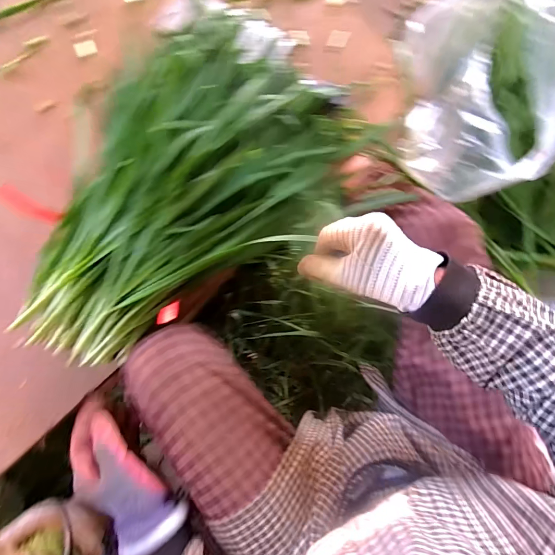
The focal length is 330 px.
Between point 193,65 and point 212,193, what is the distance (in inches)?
6.02

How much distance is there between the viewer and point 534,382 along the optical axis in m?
0.253

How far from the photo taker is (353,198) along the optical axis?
1.390ft

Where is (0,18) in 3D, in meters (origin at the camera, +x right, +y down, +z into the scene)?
(-0.382, -0.357, 0.477)

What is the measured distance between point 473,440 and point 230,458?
0.282 metres

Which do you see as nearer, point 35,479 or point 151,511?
point 151,511

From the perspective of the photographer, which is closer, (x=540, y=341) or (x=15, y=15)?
(x=540, y=341)

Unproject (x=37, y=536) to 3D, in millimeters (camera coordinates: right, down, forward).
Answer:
(-320, 347, 438)

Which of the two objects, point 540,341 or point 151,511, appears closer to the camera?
point 540,341

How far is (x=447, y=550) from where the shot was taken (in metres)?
0.188

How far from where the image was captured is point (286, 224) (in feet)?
1.347

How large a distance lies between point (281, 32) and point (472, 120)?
0.258 m

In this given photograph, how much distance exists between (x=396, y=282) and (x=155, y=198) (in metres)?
0.250

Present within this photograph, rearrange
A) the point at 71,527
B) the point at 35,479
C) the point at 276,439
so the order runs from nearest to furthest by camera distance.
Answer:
the point at 276,439, the point at 71,527, the point at 35,479

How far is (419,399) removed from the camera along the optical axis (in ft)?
1.397

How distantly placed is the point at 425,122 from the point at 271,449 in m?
0.479

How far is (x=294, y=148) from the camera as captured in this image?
37.4 cm

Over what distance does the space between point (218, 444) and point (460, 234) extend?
0.371 m

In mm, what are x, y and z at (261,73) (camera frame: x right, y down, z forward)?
(-18, -233, 387)

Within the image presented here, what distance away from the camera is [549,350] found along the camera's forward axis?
0.253m

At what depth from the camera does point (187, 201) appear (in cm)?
35.6

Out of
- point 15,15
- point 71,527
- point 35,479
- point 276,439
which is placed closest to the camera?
point 276,439

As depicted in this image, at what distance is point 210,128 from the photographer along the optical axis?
36.6cm
